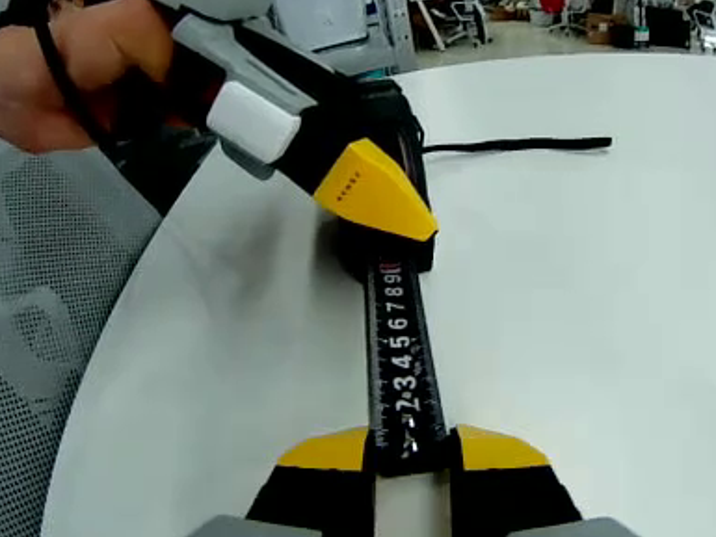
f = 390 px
depth from camera for the point at (633,233)
(Unit: mm) Reply in plain English.

Along the camera's viewing axis, the point at (633,233) is 176 millimeters out.

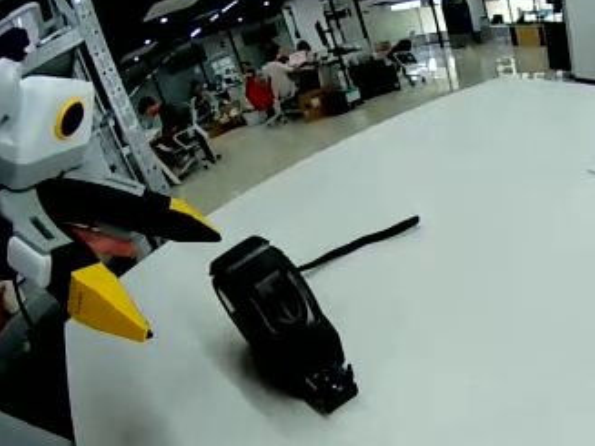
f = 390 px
depth from camera for the point at (179,6)
(Unit: mm) Reply in plain English.

Along the camera's viewing axis, the point at (179,6) is 5047 millimeters out.

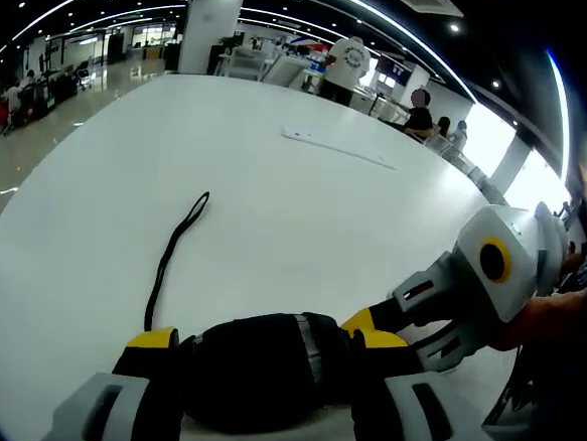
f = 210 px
depth from camera for the black tape measure at (260,370)
(Unit: mm) Reply in plain English.

Along the camera's viewing axis, the black tape measure at (260,370) is 59 millimeters out.

